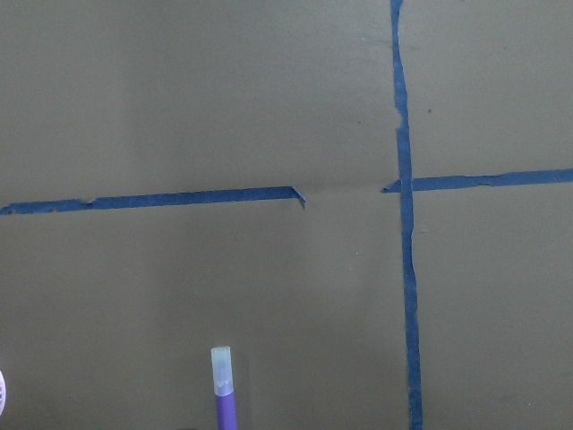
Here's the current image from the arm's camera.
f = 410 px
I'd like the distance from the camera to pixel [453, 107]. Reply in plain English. Around 325 mm.
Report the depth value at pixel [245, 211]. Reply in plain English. About 342 mm.
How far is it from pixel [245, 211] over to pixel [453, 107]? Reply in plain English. It comes to 185 mm.
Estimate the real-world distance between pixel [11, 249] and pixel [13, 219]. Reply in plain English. Just about 27 mm.
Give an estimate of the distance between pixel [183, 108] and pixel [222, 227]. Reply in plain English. 104 mm or so.
